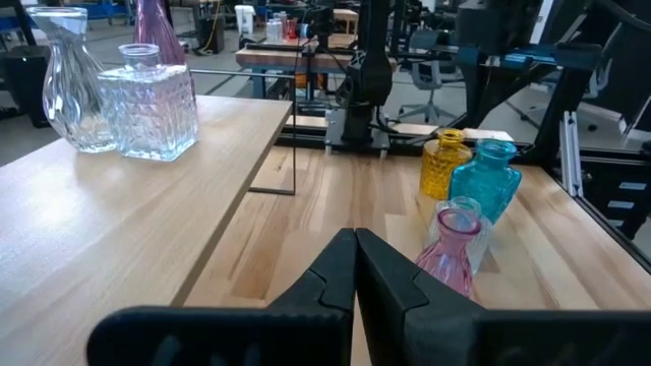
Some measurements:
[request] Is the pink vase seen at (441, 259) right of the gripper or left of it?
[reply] right
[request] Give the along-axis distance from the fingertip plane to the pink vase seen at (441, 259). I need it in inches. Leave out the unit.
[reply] 6.5
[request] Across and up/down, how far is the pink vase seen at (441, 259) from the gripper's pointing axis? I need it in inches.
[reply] right by 3.7, then down by 4.4
